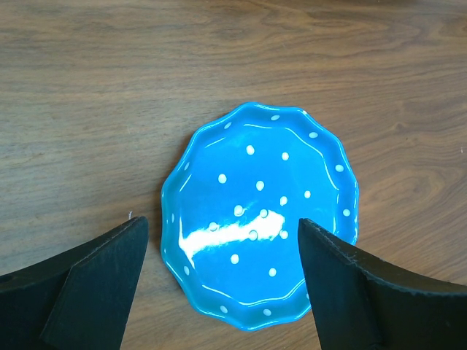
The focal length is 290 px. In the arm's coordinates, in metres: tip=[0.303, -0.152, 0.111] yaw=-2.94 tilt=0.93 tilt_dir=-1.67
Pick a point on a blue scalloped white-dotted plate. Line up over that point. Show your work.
Blue scalloped white-dotted plate: pixel (263, 168)
Going straight down, the gripper lands at: (186, 210)
Offset right in the picture ≈ 0.071 m
Offset up in the picture ≈ 0.037 m
Picture right, in the arm's axes = (cos(yaw), sin(yaw)) = (cos(-2.94), sin(-2.94)) = (-0.980, -0.200)
Picture up, in the arm's axes = (-sin(yaw), cos(yaw)) = (0.200, -0.980)
Move = offset right × picture right + offset up × picture up = 0.071 × (-0.980, -0.200) + 0.037 × (0.200, -0.980) = (-0.062, -0.050) m
Target = tip + move = (0.303, -0.152) + (-0.062, -0.050) = (0.241, -0.202) m
Length of the move = √((-0.062)² + (-0.050)²) = 0.080 m
Already lined up (within 0.02 m)? 0.080 ≥ 0.02, so no
